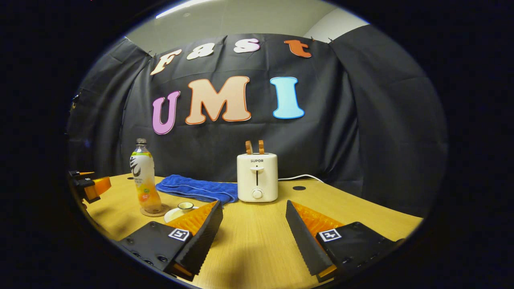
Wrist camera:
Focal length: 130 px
> After a 180-degree roll of the camera about its lens axis, is the bottle seen at (145,157) pictured to the left or right of the white toaster seen at (258,165)?
Right
> If this image were projected onto a see-through screen, is the bottle seen at (145,157) on the right or left for viewers on the projector's side?
Left
